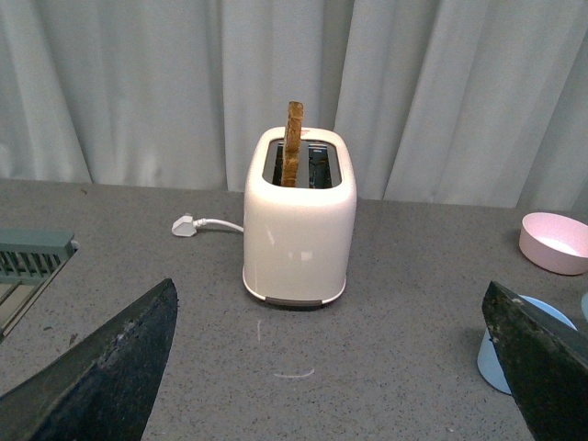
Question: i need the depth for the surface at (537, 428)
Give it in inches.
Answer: 3.2 inches.

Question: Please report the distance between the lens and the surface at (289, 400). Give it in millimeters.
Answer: 369 millimeters.

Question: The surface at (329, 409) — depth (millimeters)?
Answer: 364 millimeters.

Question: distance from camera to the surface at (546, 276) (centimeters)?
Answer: 55.6 centimeters.

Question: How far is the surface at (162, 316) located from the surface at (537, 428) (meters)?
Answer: 0.089 meters.

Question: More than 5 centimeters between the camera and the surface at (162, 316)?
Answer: Yes.

